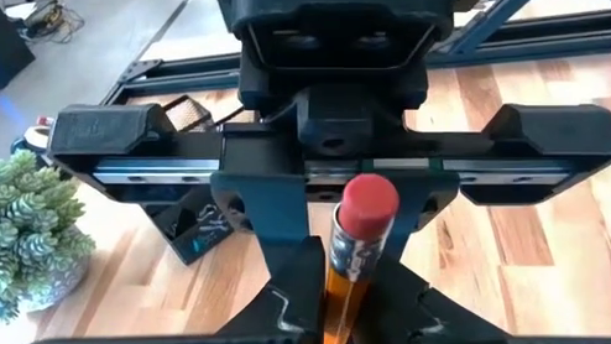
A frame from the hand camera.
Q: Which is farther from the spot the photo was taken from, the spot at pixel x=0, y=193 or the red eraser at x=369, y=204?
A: the spot at pixel x=0, y=193
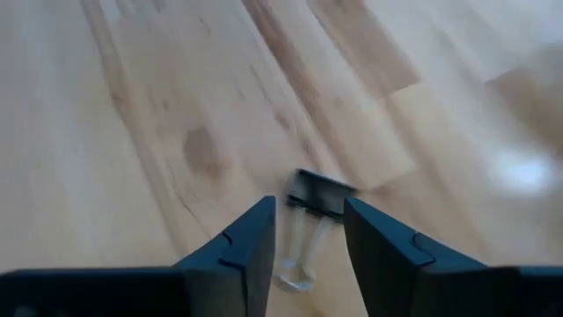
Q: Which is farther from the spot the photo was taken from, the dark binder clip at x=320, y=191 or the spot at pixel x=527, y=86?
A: the spot at pixel x=527, y=86
